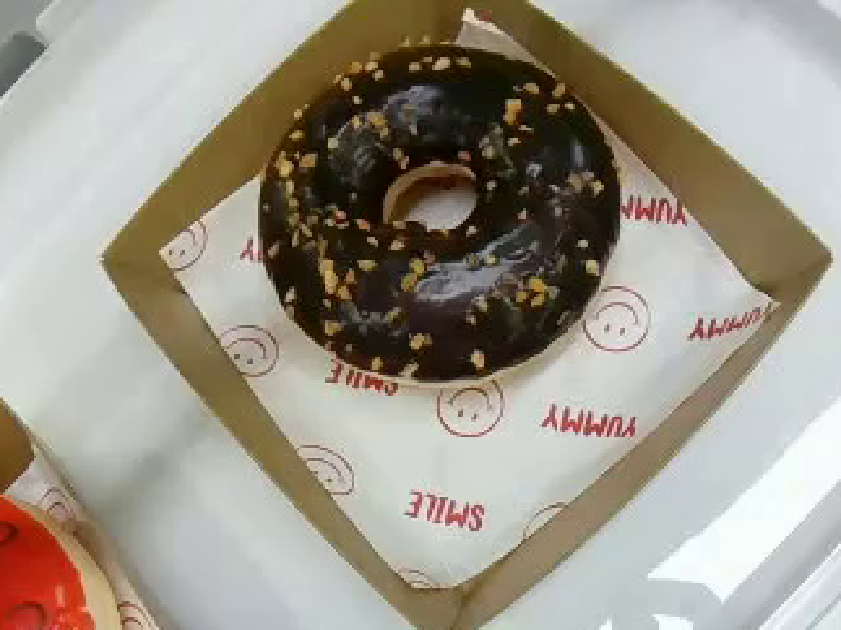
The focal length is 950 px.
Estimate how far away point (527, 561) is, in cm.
23.7
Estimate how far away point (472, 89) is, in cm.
23.6
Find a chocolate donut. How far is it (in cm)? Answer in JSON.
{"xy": [397, 295], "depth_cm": 22.7}
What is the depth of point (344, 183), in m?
0.238
